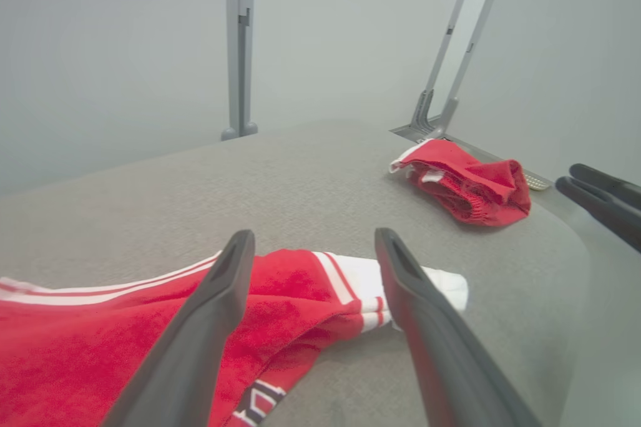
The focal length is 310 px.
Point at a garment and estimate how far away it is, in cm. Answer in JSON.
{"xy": [480, 188], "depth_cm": 35.1}
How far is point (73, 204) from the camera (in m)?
0.295
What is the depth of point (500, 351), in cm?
26.4
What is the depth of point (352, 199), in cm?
38.1
